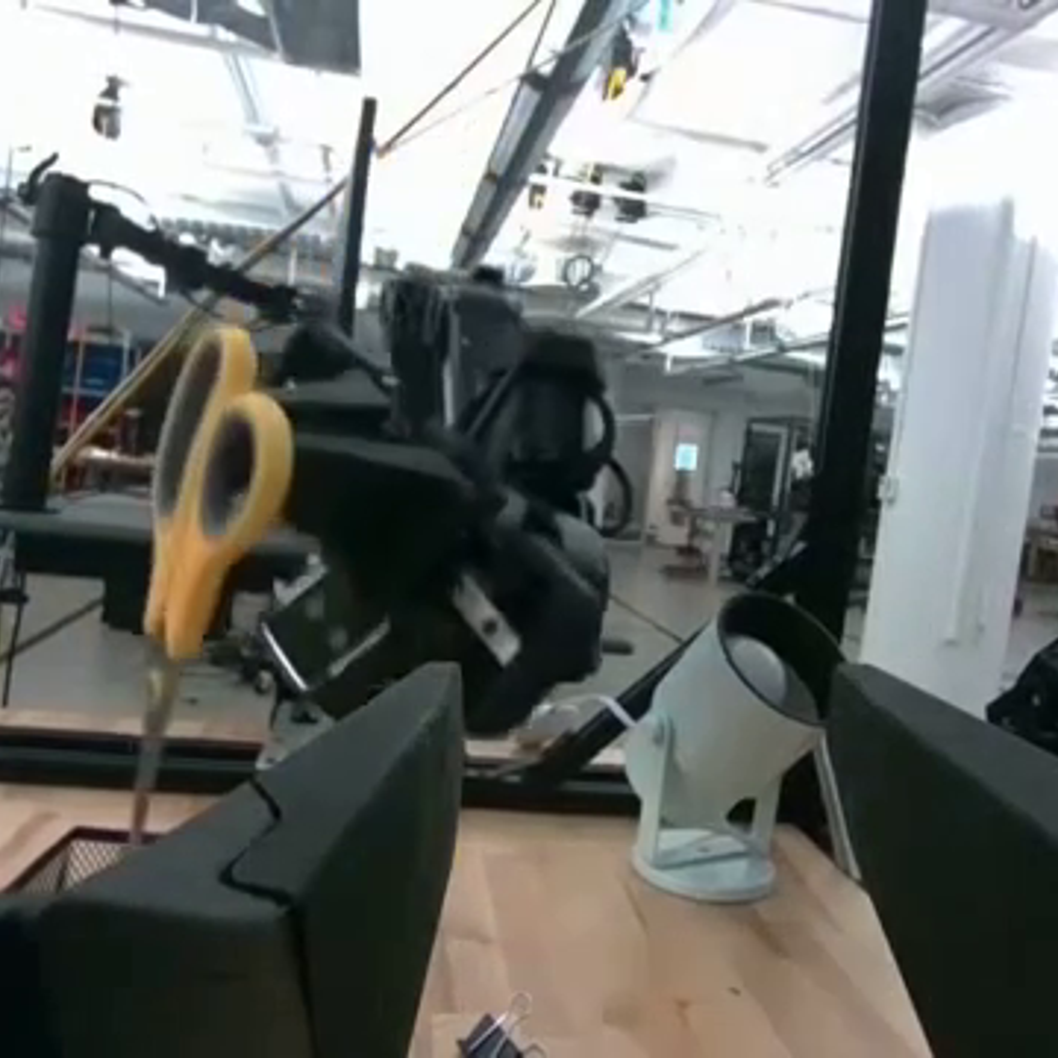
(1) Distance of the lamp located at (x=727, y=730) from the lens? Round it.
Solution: About 63 cm
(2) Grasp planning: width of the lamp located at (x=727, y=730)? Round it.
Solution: About 11 cm
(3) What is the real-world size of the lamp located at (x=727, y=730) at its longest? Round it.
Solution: About 22 cm
